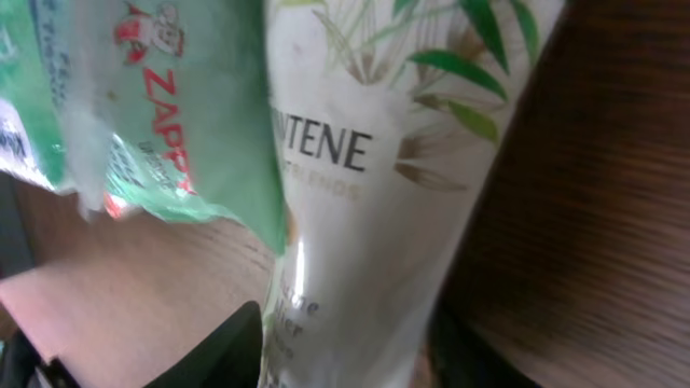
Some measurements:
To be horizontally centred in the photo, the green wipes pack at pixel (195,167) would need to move right.
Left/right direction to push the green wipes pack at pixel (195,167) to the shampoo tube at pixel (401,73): right.
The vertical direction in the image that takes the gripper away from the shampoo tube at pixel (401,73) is down.
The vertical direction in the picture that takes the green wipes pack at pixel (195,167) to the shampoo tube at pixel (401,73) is up.
